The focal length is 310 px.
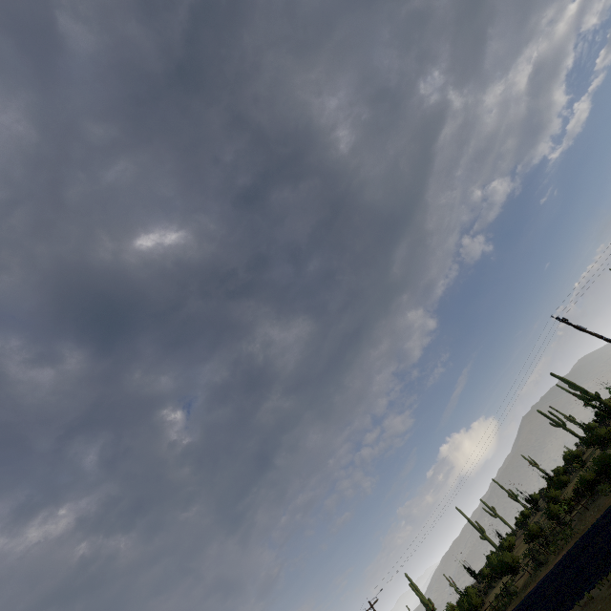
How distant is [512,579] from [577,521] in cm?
1278

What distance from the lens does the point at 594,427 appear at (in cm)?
5409

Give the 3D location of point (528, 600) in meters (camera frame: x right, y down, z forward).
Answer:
(14.90, 19.75, 20.42)

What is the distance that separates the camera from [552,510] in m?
29.2

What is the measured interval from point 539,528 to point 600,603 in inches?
1092

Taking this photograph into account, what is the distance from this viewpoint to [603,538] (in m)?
15.7

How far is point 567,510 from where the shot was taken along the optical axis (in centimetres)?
2747

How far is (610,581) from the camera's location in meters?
12.2

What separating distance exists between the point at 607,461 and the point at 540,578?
31.7 ft

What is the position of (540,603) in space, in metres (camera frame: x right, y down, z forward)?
(13.59, 17.23, 17.64)

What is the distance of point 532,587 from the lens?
73.1ft

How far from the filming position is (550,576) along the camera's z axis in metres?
19.8

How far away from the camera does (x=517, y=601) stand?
23203 millimetres

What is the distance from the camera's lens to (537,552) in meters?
23.7

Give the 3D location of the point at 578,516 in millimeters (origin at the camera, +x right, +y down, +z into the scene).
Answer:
(21413, 16538, 24000)

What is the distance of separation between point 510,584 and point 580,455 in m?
31.0
